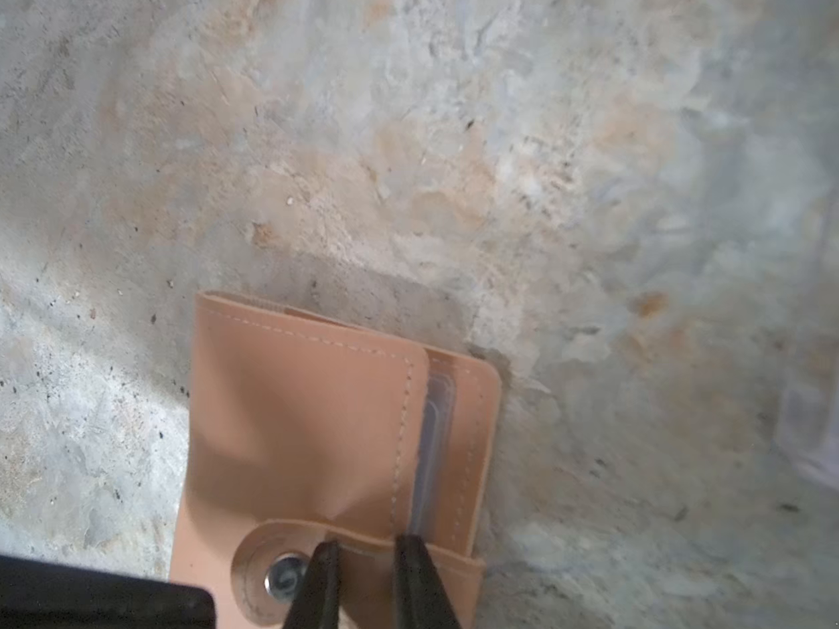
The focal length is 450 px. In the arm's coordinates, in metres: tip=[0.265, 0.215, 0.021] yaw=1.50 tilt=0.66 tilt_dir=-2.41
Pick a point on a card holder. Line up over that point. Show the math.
Card holder: pixel (304, 419)
Going straight down, the gripper lands at: (380, 552)
Gap right in the picture ≈ -0.024 m
Gap up in the picture ≈ 0.023 m
Picture right, in the arm's axes = (cos(yaw), sin(yaw)) = (cos(1.50), sin(1.50)) = (0.071, 0.997)
Picture up, in the arm's axes = (-sin(yaw), cos(yaw)) = (-0.997, 0.071)
Move = gap right × picture right + gap up × picture up = -0.024 × (0.071, 0.997) + 0.023 × (-0.997, 0.071) = (-0.025, -0.022) m
Goal = tip + move = (0.265, 0.215) + (-0.025, -0.022) = (0.240, 0.193) m
Length of the move = √((-0.025)² + (-0.022)²) = 0.033 m
Lined up before moving (within 0.02 m)? 0.033 ≥ 0.02, so no
